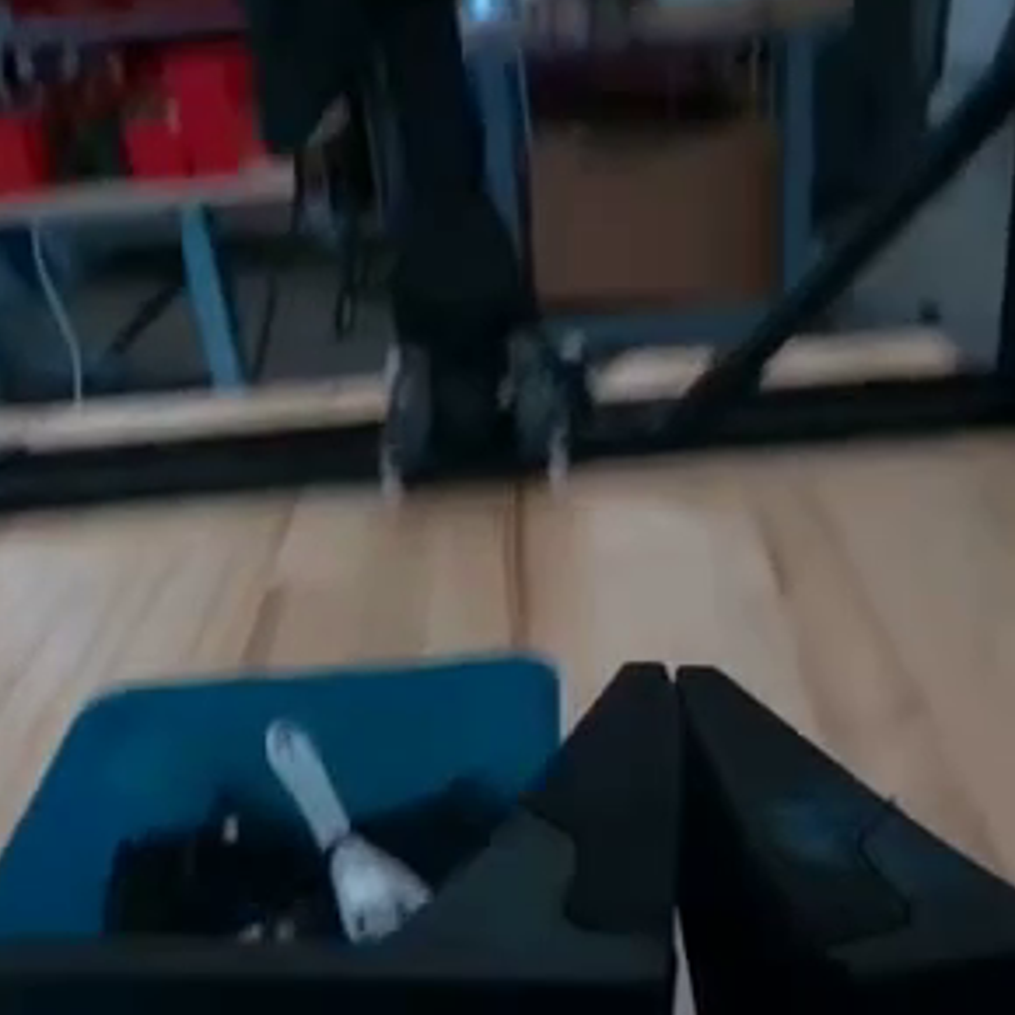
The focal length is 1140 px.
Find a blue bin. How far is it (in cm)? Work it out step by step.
Location: (421, 729)
Edge pixels: (11, 841), (553, 676)
Apparent size = √((553 − 11)² + (841 − 676)²) = 567 px
True size ≈ 19.7 cm
Depth = focal length × true size / apparent size = 1140 × 19.7 / 567 = 39.6 cm
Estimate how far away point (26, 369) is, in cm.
339.7
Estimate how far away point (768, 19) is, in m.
2.227
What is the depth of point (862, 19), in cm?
263.0
